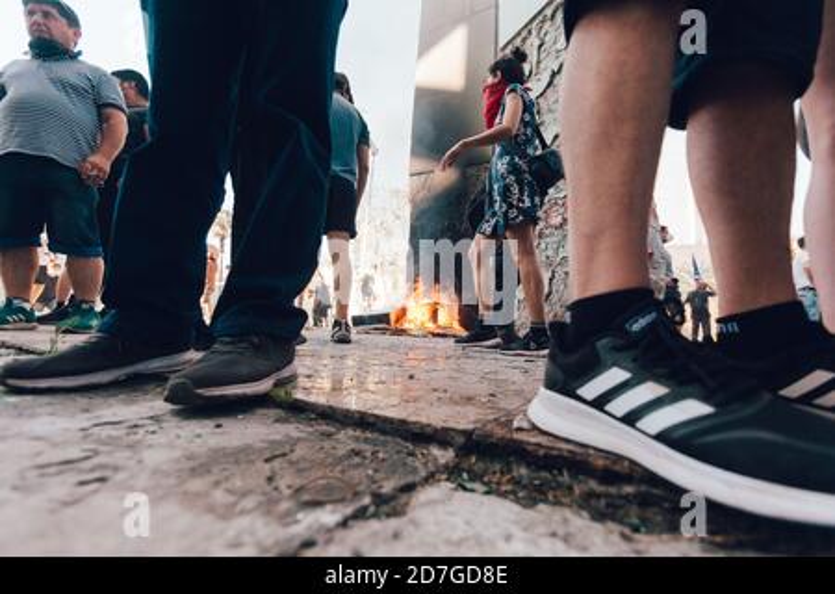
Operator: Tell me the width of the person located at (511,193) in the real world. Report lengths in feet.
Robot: 1.6
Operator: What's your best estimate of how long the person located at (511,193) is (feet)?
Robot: 4.7
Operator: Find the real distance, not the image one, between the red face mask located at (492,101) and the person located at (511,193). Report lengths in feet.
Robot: 2.2
